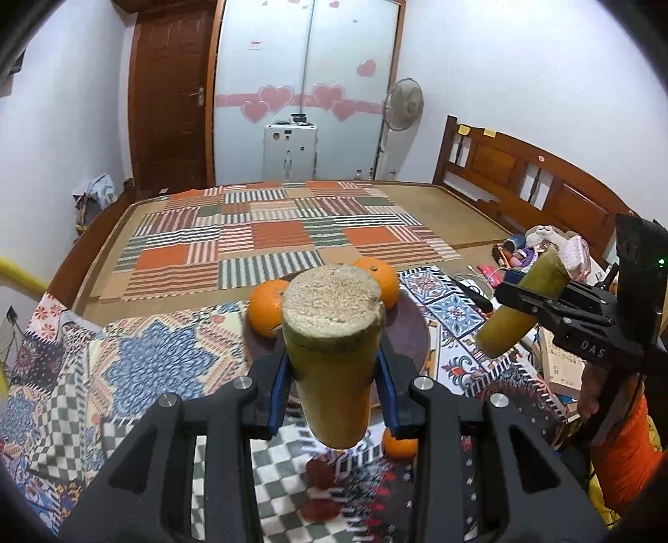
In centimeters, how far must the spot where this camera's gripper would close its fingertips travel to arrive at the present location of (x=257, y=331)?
13.3

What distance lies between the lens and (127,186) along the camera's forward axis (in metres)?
0.891

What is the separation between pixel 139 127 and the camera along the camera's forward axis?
5.453 ft

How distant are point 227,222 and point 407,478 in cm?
90.3

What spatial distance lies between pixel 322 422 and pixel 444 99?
1982 millimetres

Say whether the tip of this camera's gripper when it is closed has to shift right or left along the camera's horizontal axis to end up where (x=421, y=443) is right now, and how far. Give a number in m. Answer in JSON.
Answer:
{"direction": "right", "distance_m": 0.025}

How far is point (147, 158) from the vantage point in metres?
1.887

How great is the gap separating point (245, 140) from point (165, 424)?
2109mm

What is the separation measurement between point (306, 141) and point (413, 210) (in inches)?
35.94

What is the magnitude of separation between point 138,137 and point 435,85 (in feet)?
8.835

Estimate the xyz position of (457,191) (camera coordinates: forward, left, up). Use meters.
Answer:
(1.504, -0.808, 0.517)

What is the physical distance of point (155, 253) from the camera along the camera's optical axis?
0.663 meters

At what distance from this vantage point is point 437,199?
136.8cm

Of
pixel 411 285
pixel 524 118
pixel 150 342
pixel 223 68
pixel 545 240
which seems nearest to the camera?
pixel 150 342

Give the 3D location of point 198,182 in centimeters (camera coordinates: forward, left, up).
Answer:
(226.2, 140.5, 89.1)

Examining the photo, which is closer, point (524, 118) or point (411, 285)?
point (411, 285)

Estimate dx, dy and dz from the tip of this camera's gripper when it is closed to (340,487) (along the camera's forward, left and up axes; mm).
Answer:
(13, -4, -133)

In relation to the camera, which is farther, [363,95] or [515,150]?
[363,95]

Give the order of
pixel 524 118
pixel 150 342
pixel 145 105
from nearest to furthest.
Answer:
pixel 150 342, pixel 524 118, pixel 145 105

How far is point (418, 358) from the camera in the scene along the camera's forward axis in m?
0.234

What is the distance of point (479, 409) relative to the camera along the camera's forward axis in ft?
0.213

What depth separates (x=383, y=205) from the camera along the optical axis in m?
1.147

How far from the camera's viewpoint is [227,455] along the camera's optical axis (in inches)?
1.83

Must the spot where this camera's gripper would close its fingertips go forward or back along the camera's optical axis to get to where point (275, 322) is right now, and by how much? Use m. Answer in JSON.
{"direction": "forward", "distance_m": 0.096}

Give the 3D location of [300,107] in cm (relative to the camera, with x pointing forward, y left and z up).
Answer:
(174.2, 27.5, 128.5)

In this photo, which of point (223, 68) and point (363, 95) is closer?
point (223, 68)

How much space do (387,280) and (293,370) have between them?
0.634ft
